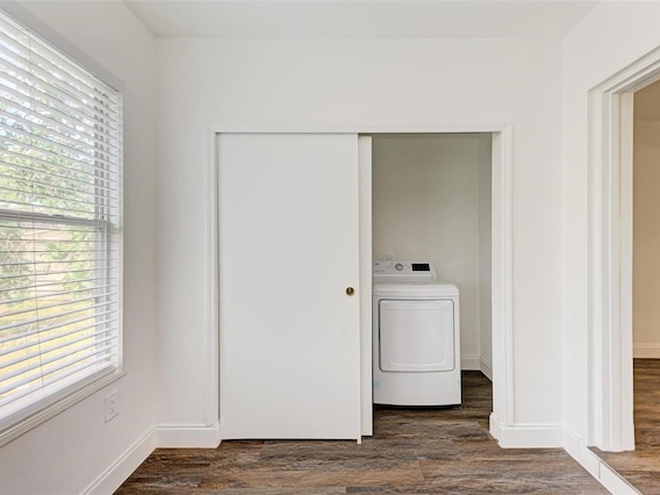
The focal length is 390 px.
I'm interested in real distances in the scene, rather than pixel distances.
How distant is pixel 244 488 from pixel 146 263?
126 cm

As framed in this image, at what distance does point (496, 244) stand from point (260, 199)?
4.68 ft

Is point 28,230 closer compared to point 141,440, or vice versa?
point 28,230

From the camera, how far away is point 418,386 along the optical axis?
8.79 feet

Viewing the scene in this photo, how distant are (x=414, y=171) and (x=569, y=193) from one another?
152 cm

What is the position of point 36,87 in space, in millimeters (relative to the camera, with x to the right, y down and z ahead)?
(-1064, -580, 1445)

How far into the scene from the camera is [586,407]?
6.62 feet

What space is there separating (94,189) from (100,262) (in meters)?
0.33

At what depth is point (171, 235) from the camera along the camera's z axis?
2.24 metres

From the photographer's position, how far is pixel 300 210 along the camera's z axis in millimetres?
2263

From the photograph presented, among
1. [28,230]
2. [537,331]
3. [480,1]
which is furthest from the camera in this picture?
[537,331]

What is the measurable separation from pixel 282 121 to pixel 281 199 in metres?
0.44

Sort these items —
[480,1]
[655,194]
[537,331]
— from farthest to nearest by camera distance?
[655,194], [537,331], [480,1]

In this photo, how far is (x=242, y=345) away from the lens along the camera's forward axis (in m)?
2.28

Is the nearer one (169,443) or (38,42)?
(38,42)

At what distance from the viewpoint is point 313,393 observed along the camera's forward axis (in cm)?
228

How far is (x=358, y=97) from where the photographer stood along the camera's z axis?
223 centimetres

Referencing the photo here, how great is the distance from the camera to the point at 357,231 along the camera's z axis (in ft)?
7.43

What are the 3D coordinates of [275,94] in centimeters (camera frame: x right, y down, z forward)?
(-31, -87, 224)

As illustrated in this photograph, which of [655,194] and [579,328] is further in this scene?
[655,194]

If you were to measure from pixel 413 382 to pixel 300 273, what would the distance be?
116 cm

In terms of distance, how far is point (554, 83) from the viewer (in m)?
2.19

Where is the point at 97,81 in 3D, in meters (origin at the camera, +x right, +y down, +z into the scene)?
(-1.05, -0.75, 1.79)
